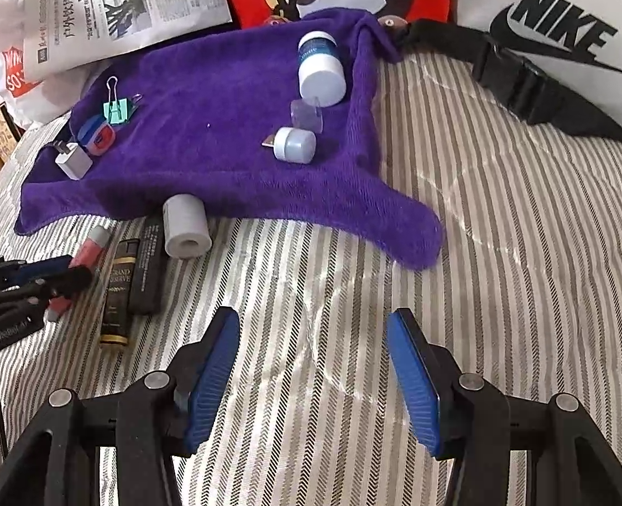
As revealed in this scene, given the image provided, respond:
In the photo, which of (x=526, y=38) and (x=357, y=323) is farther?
(x=526, y=38)

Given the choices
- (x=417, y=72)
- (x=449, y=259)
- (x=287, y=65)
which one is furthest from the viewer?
(x=287, y=65)

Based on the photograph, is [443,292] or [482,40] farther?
[482,40]

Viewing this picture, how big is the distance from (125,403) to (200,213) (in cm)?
14.9

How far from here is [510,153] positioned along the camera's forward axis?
20.5 centimetres

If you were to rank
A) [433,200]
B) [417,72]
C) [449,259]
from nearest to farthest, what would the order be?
[449,259] < [433,200] < [417,72]

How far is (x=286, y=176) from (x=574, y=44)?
25.2cm

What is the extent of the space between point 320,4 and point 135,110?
0.226 m

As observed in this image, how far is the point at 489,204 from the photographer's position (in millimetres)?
188

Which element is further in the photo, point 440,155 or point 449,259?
point 440,155

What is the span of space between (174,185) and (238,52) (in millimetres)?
196

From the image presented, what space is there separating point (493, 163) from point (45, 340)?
0.359 metres

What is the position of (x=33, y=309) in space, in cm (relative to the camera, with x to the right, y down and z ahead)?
(-16.1, 3.6, 14.8)

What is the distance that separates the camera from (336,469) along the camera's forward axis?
0.138 meters

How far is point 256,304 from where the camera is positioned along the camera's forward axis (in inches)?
7.40

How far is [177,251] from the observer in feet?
0.645

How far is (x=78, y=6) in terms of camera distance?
0.844ft

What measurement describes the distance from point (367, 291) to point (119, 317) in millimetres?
152

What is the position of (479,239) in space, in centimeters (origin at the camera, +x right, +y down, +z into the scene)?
(9.7, -0.7, 18.0)

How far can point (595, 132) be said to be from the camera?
0.626 feet

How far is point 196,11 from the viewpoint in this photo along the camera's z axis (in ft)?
0.930

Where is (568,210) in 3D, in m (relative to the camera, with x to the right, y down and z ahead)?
(0.167, -0.024, 0.174)

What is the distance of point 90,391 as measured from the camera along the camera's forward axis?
17.7 cm
